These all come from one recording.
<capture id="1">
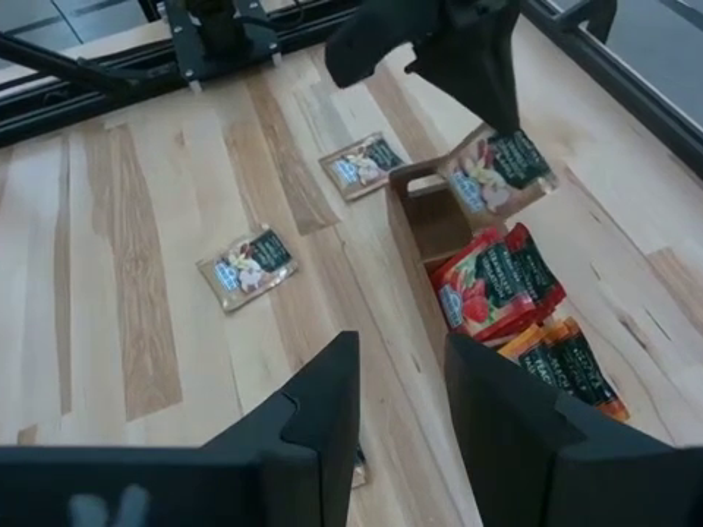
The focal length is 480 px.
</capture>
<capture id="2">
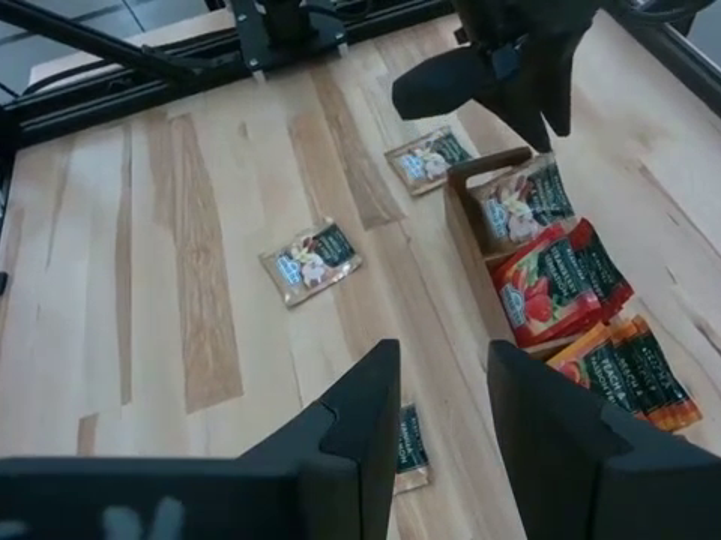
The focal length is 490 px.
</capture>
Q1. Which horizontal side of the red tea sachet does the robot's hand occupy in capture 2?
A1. left

